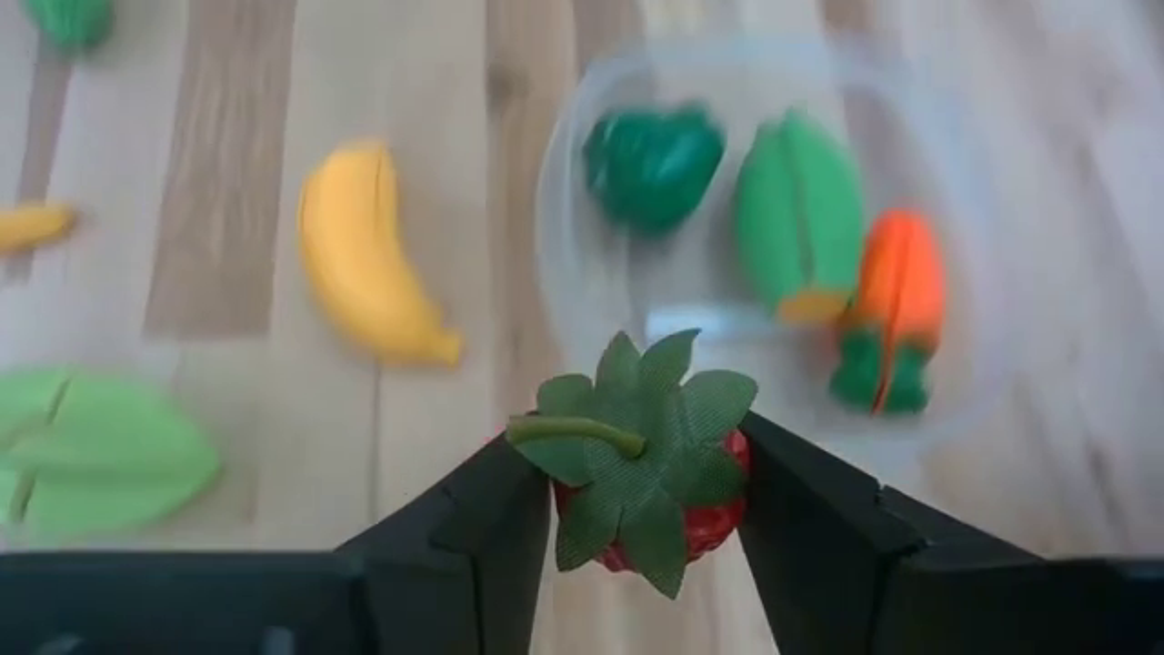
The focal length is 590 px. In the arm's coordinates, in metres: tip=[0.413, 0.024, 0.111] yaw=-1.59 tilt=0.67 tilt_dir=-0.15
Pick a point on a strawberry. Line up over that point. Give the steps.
Strawberry: pixel (641, 477)
Where the gripper would land: (642, 433)
Gap right in the image ≈ -0.005 m
Gap up in the image ≈ -0.009 m
Image right, in the arm's axes = (cos(yaw), sin(yaw)) = (cos(-1.59), sin(-1.59)) = (-0.019, -1.000)
Image up, in the arm's axes = (-sin(yaw), cos(yaw)) = (1.000, -0.019)
Move = gap right × image right + gap up × image up = -0.005 × (-0.019, -1.000) + (-0.009) × (1.000, -0.019) = (-0.009, 0.005) m
Goal = tip + move = (0.413, 0.024) + (-0.009, 0.005) = (0.404, 0.029) m
Length of the move = √((-0.009)² + 0.005²) = 0.010 m
Lined up before the move (within 0.02 m)? 0.010 < 0.02, so yes
